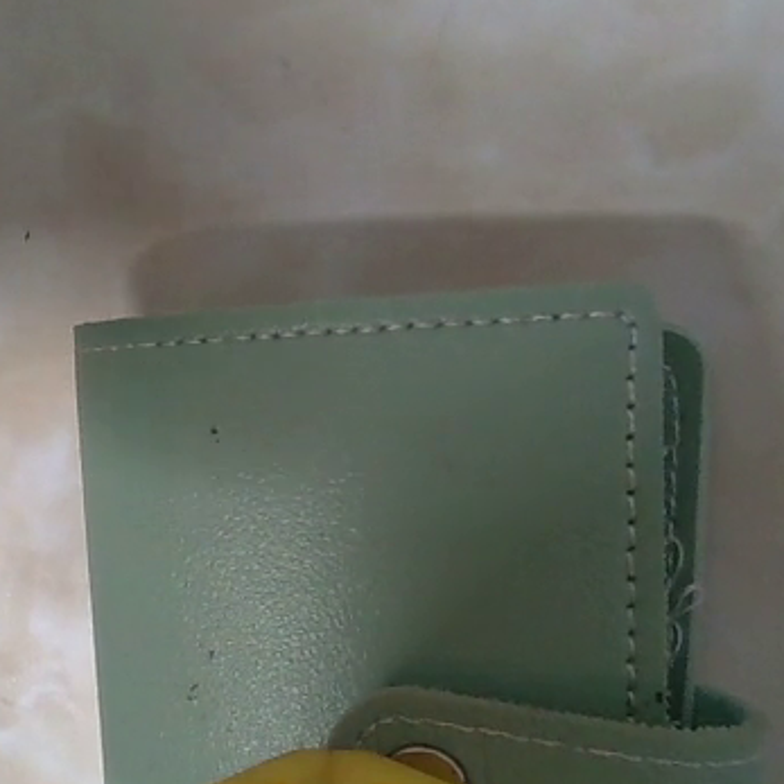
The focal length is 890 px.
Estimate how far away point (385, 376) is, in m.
0.10
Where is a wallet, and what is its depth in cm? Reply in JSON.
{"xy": [389, 525], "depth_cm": 9.6}
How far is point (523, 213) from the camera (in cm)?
10.8
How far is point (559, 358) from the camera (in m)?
0.09
